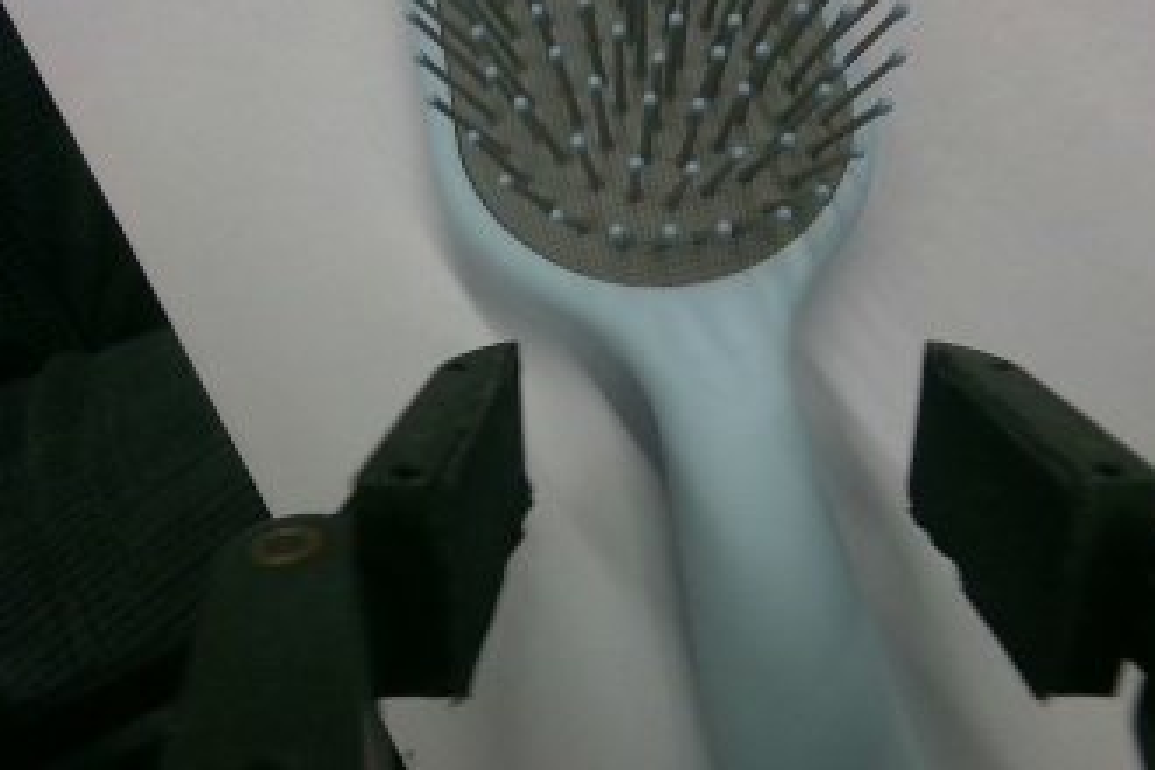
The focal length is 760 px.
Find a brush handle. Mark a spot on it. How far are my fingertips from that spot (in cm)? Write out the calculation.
Where the fingertips would meet: pixel (716, 393), depth ≈ 11.2 cm
Brush handle: pixel (799, 698), depth ≈ 12.0 cm
Forward = object depth − fingertip depth = 12.0 − 11.2 = 0.8 cm
Right of the fingertips ≈ 1.4 cm
Down from the fingertips ≈ 4.9 cm
Total distance = √(forward² + right² + down²) = √(0.8² + 1.4² + 4.9²) = 5.2 cm
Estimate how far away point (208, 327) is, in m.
0.147
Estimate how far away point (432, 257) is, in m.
0.152
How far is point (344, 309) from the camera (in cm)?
14.9
